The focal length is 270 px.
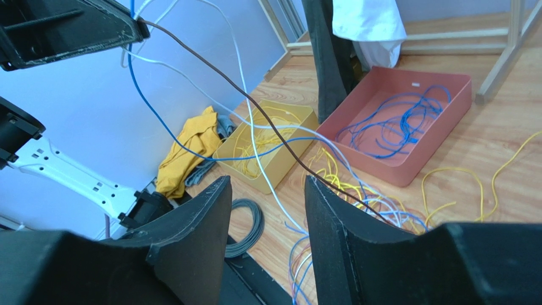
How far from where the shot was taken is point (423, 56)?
0.597 m

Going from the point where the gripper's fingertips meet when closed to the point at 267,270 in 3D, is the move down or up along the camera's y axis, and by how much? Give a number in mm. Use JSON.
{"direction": "down", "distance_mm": 182}

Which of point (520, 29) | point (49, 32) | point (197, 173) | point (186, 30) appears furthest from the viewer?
point (186, 30)

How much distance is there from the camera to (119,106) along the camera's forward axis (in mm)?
752

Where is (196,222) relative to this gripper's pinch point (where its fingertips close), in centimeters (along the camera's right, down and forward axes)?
(-2.2, 0.5, -6.4)

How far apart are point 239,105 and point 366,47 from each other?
0.478 meters

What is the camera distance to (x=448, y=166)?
41.3 centimetres

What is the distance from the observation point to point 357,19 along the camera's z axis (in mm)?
381

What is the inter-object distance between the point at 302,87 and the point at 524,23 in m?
0.461

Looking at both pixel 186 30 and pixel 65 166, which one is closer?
pixel 65 166

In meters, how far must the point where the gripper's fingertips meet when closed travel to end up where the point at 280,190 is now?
0.413

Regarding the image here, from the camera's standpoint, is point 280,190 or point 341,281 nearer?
point 341,281

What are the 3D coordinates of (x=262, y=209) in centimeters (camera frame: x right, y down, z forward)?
(-1.1, 11.7, 55.0)

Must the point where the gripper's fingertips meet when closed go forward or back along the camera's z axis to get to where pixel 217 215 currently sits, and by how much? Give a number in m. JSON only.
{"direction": "back", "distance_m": 0.036}

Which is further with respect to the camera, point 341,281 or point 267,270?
point 267,270

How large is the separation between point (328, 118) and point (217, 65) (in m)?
0.490

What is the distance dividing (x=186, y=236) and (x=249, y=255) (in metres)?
0.459

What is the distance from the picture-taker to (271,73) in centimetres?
89.1

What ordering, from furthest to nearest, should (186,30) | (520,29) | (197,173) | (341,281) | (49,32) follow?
(186,30) → (197,173) → (520,29) → (49,32) → (341,281)

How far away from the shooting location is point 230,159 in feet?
2.218

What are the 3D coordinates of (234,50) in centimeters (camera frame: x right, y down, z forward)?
(-10.8, -33.2, 89.3)

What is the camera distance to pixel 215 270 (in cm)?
10.9

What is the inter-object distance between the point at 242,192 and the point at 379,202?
0.972ft

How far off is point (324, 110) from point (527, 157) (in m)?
0.304

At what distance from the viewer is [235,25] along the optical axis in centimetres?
87.2

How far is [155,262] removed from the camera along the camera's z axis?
0.176ft

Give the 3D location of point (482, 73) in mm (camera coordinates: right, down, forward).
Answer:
(391, -143, 491)
